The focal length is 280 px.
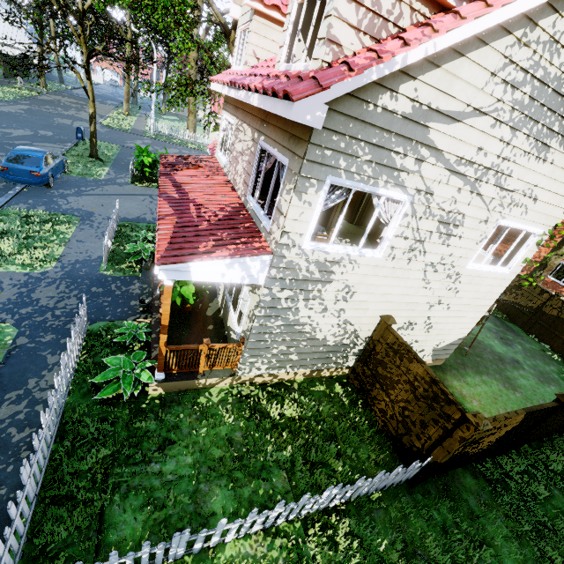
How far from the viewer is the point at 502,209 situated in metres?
6.66

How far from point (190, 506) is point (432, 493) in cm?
527

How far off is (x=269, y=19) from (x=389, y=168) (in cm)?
602

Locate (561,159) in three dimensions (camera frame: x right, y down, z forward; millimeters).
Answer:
(6267, -2754, 6316)

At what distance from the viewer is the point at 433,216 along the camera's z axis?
6062 millimetres

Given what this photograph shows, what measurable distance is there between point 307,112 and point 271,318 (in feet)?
13.2

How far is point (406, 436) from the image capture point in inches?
261

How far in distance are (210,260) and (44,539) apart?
189 inches

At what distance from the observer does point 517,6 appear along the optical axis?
3.91m

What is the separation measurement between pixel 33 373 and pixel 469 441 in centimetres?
943

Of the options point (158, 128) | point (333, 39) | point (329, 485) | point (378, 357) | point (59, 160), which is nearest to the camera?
point (333, 39)

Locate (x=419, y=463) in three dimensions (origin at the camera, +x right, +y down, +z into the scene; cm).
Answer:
(288, 381, 590)

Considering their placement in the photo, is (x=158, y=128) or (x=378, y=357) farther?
(x=158, y=128)

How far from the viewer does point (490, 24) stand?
393 cm

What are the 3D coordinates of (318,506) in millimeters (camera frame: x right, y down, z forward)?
(676, 4144, 5211)

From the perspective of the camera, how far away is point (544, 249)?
21594mm

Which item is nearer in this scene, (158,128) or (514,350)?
(514,350)

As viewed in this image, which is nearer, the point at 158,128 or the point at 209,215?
the point at 209,215

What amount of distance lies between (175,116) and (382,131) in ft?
185

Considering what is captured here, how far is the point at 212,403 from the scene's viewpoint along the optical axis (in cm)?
668

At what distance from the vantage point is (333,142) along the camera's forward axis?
4.45 m

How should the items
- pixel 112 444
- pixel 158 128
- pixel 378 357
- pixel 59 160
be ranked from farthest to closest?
pixel 158 128, pixel 59 160, pixel 378 357, pixel 112 444

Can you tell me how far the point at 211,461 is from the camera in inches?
222
